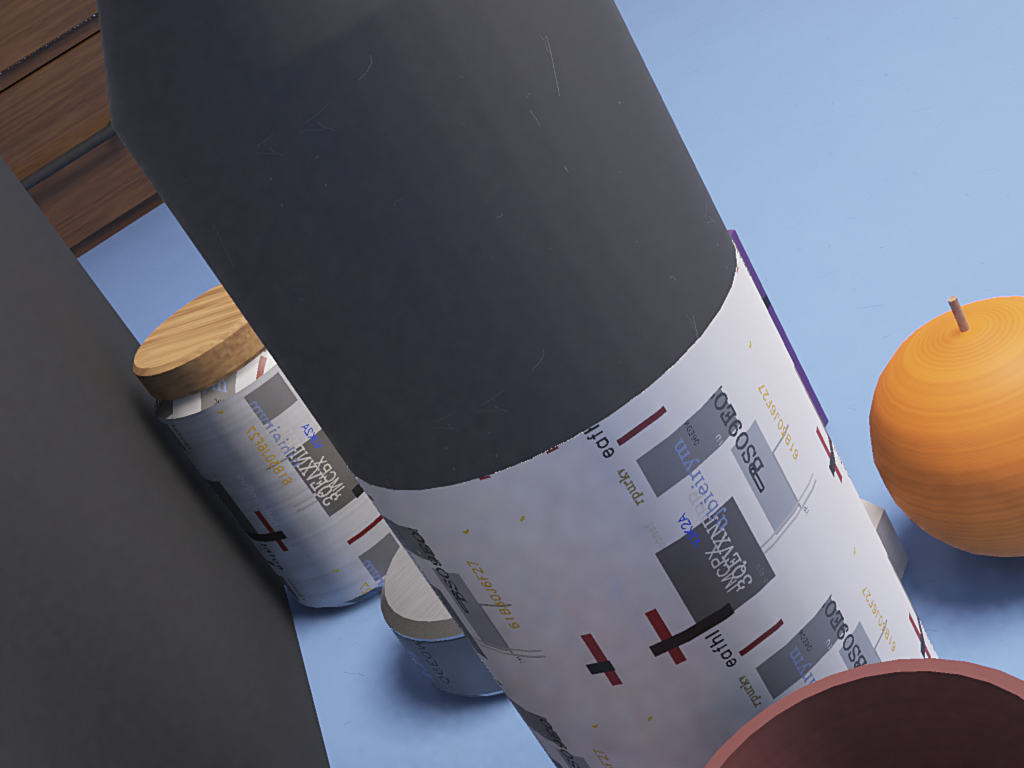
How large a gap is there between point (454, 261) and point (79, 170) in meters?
1.185

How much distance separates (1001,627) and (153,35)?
0.269m

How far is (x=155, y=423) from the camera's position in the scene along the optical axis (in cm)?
53.2

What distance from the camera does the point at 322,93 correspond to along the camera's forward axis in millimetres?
204

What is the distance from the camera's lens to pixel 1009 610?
0.368 m

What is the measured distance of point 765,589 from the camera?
0.254 meters

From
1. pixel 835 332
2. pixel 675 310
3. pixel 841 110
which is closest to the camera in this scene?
pixel 675 310

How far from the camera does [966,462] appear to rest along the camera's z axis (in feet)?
1.141

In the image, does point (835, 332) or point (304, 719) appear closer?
point (304, 719)

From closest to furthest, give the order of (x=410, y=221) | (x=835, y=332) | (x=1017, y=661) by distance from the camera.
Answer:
(x=410, y=221), (x=1017, y=661), (x=835, y=332)

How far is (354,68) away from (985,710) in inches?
5.87

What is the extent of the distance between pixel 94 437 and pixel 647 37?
0.660m

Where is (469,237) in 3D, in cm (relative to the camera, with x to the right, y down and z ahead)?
(-0.7, -2.3, 21.5)

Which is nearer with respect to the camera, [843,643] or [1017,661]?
[843,643]

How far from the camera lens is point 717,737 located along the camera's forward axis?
0.263 m

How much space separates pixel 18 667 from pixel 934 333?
9.63 inches

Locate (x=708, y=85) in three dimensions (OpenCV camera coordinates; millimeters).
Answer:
(120, -183, 837)

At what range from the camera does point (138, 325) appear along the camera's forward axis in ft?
3.395

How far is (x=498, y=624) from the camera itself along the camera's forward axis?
0.261m

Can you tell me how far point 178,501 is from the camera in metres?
0.488

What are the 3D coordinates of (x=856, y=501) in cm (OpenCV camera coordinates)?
(7.1, 2.4, 28.2)

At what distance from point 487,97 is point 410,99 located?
0.012m

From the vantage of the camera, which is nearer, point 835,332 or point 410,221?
point 410,221
